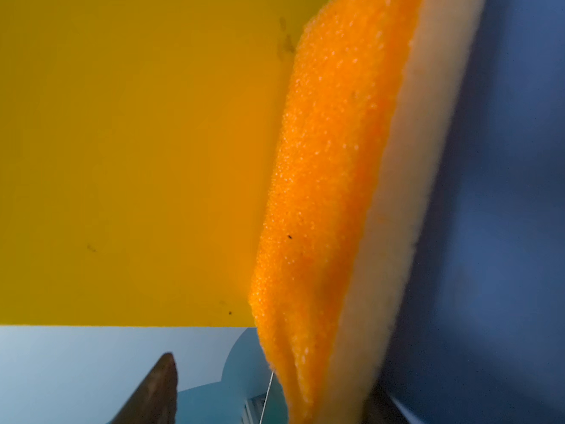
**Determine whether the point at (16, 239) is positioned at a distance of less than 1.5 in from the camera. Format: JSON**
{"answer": false}

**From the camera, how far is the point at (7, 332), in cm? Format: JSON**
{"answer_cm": 37.8}

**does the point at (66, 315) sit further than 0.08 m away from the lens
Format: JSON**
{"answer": true}

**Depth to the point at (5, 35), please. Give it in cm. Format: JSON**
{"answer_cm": 8.7}

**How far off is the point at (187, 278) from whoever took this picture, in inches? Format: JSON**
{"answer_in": 4.8}

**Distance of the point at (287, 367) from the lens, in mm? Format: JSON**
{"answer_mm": 93}

